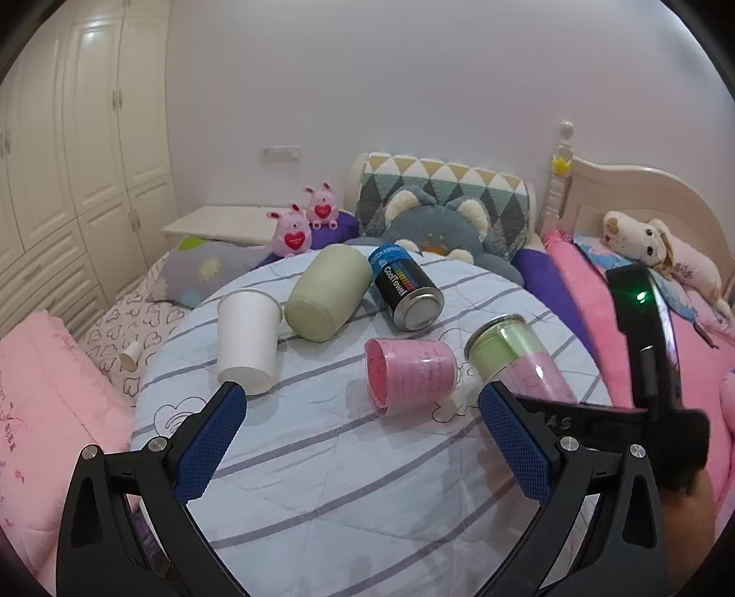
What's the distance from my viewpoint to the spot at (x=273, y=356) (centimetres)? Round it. about 25 centimetres
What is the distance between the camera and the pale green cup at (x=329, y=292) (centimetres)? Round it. about 30 centimetres
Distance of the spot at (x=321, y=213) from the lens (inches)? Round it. about 36 inches
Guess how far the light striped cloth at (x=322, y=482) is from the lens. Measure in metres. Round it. about 0.18 metres
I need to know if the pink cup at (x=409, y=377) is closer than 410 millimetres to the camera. yes
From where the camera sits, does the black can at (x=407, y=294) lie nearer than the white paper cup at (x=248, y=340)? no
